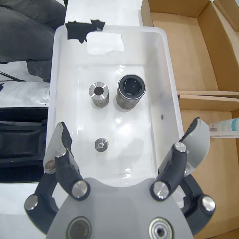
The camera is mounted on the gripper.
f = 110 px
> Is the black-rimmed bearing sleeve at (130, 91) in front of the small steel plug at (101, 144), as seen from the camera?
no
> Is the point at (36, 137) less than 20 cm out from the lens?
no
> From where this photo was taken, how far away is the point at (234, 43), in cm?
approximately 24.5 cm
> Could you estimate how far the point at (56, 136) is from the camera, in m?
approximately 0.101 m
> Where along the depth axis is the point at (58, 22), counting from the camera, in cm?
approximately 45.2 cm
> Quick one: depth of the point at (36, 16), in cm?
approximately 39.9 cm
